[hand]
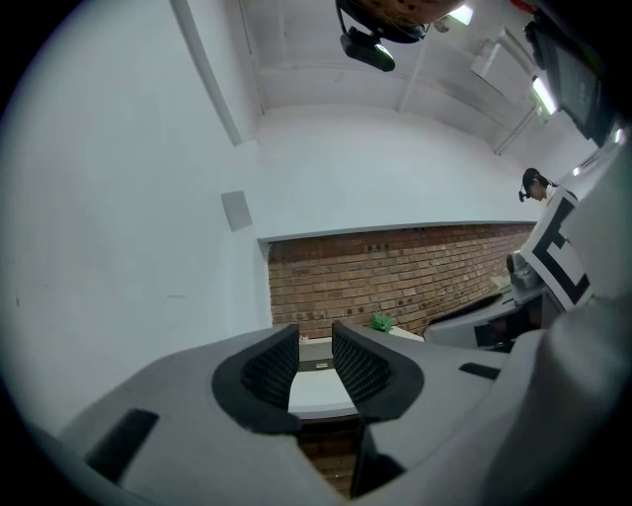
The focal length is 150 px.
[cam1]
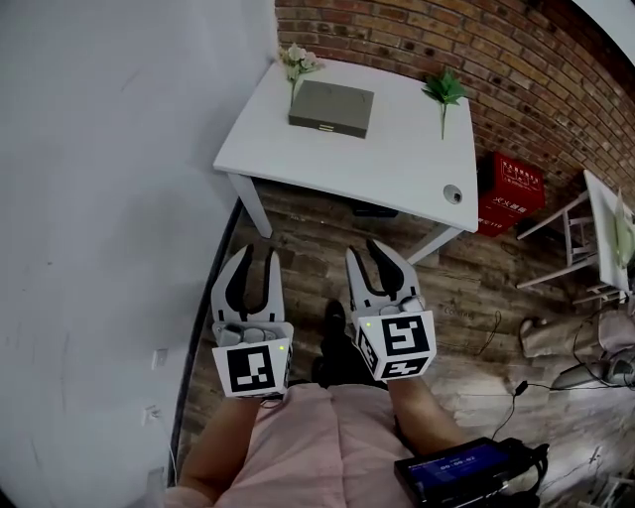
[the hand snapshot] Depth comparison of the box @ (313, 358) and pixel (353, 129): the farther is pixel (353, 129).
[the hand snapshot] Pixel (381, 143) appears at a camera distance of 45.6 inches.
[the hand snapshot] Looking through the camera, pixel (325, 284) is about 38.4 inches away.
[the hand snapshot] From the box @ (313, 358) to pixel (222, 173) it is 43.0 inches.
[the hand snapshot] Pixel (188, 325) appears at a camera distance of 16.1 inches.
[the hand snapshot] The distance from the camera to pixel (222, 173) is 30.2 inches.
